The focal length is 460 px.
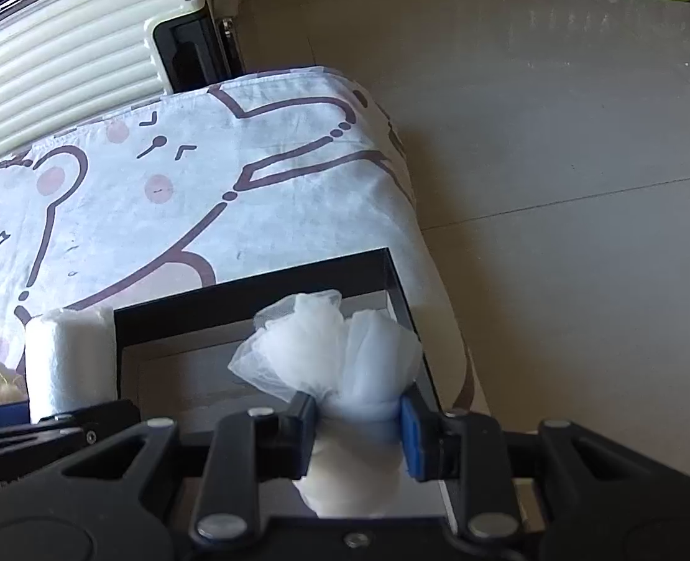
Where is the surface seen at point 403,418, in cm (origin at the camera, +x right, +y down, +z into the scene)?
(1.6, 3.7, 12.1)

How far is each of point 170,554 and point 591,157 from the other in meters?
0.745

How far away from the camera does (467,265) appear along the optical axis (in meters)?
0.550

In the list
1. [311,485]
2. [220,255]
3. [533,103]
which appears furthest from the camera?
[533,103]

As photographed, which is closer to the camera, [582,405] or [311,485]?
[311,485]

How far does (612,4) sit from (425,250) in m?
1.157

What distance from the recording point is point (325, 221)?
37.6 centimetres

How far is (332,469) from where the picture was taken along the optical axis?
12.7 centimetres

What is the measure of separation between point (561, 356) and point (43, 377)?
0.483 m

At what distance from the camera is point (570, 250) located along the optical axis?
543 millimetres

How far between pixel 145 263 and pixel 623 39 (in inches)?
43.32

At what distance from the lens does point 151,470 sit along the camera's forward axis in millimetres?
68

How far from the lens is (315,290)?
11.59 inches

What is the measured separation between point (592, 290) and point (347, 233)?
1.103ft

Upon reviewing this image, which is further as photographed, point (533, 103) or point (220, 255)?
point (533, 103)

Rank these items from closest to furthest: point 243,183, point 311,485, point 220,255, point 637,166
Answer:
point 311,485 < point 220,255 < point 243,183 < point 637,166

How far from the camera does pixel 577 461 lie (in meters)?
0.069

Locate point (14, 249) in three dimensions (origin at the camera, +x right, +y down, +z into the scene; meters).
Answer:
(-0.365, -0.034, 0.414)

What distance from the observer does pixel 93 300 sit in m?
0.360

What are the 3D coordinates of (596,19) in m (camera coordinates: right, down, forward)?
(0.626, -0.657, 0.899)

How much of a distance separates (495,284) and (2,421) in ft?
1.651

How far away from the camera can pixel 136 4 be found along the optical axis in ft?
1.344

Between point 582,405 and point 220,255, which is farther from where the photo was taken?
point 582,405
